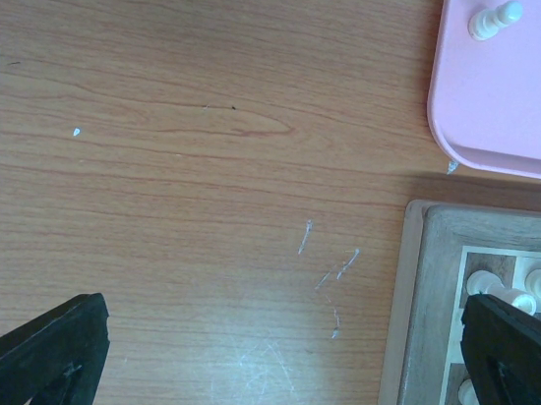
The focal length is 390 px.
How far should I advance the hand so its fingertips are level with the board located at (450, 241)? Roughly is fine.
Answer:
That'd be 10 centimetres.
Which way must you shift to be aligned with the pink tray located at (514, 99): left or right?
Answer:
I'd say right.
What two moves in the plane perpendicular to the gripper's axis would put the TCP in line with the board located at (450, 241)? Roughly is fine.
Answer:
It's 9 centimetres right and 4 centimetres down.
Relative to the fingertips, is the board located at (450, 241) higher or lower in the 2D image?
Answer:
The board located at (450, 241) is higher in the 2D image.
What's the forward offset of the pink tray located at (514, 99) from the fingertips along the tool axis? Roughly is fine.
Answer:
Roughly 15 centimetres.
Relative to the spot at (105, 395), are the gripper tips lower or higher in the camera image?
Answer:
The gripper tips are higher in the camera image.
